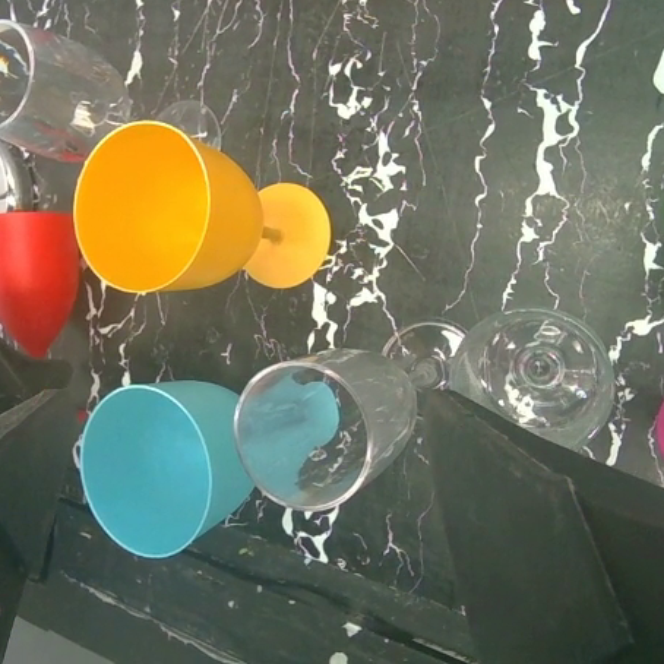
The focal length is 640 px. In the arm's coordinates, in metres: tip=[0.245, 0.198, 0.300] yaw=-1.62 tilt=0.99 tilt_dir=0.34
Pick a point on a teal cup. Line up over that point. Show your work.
Teal cup: at (166, 481)
Where the gripper would land: (462, 350)
Error right in the image ≈ -0.139 m
Error up in the image ≈ -0.072 m
Image right, in the arm's axes = (cos(yaw), sin(yaw)) = (cos(-1.62), sin(-1.62)) = (-0.049, -0.999)
Image up, in the arm's axes = (-sin(yaw), cos(yaw)) = (0.999, -0.049)
Move = error right × image right + error up × image up = -0.139 × (-0.049, -0.999) + (-0.072) × (0.999, -0.049) = (-0.065, 0.142) m
Target = tip + move = (0.245, 0.198) + (-0.065, 0.142) = (0.180, 0.340) m
Distance to move = √((-0.065)² + 0.142²) = 0.156 m
Already lined up (within 0.02 m)? 0.156 ≥ 0.02, so no
